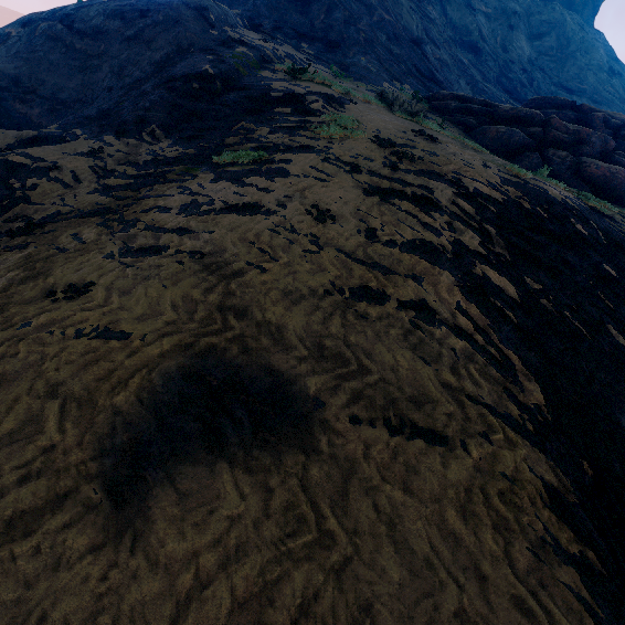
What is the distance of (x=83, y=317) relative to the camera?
3.57 m

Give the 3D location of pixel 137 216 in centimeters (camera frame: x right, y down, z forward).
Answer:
(-297, -163, 587)

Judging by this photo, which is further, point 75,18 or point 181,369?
point 75,18

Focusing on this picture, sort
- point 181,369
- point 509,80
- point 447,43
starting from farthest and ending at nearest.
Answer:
point 509,80, point 447,43, point 181,369

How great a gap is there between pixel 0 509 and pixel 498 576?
302 centimetres

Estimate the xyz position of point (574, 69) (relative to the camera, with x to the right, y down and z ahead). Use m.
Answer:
(34.24, -31.88, 45.51)

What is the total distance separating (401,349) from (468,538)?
5.52 ft

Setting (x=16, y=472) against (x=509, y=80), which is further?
(x=509, y=80)

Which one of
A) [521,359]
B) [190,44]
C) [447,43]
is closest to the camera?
[521,359]

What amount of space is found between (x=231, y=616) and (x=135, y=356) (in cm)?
210

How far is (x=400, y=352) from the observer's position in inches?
143

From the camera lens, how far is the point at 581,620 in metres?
2.21

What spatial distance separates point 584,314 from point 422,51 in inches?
1082

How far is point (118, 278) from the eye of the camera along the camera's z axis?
4.22m

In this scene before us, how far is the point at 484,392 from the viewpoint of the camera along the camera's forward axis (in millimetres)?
3668

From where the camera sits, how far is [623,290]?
7.62 m

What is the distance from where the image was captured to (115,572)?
1934 mm

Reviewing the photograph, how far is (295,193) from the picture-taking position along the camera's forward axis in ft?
20.7

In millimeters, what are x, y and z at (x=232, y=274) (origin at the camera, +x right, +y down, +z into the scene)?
(-991, -479, 4328)

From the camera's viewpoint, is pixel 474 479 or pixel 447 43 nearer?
pixel 474 479

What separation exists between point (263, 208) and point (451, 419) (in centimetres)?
429

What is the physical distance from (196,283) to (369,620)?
11.1ft

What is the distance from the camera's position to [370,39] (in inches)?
901
